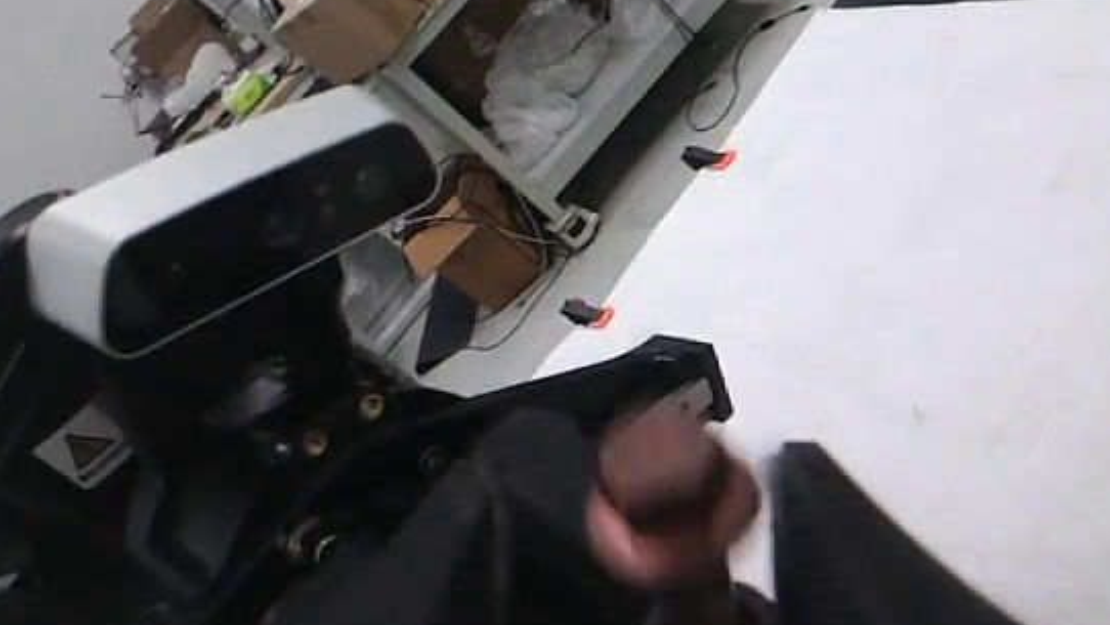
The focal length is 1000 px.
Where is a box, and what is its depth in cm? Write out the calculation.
Position in the image: (488, 263)
Opposite edges: (438, 211), (527, 284)
Size in pixels = √((527 − 438)² + (284 − 211)²) = 115 px
Physical size ≈ 31.0 cm
Depth = focal length × physical size / size in pixels = 1000 × 31.0 / 115 = 269.6 cm
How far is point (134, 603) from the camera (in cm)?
20.8
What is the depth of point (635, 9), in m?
2.407
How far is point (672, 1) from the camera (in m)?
2.381
